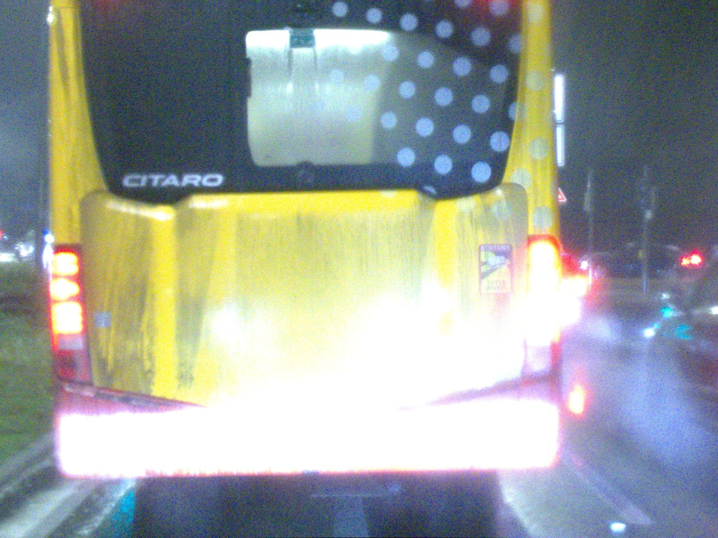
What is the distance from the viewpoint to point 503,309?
23.5ft

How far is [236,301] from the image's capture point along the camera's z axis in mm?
7123

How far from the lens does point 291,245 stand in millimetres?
7127

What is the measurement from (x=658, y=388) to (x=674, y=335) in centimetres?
88

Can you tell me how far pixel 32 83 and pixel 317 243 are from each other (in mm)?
1488

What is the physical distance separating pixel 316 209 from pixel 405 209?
0.41m

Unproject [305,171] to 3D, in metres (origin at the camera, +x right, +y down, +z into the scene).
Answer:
(-0.25, -0.45, 7.14)

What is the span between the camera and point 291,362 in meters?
7.13

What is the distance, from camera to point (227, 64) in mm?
7115

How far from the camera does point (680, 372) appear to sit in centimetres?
1015

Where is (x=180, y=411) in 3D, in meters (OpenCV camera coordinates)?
(-0.83, 0.66, 7.14)

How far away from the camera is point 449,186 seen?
7.13m

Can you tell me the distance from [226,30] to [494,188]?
1.44m

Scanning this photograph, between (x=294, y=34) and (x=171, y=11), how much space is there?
57 cm

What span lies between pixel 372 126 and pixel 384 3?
563 millimetres

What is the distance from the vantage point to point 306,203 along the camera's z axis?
23.4 feet

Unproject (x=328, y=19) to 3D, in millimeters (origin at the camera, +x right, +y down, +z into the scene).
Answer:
(-142, -1150, 7138)

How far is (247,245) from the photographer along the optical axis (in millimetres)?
7137
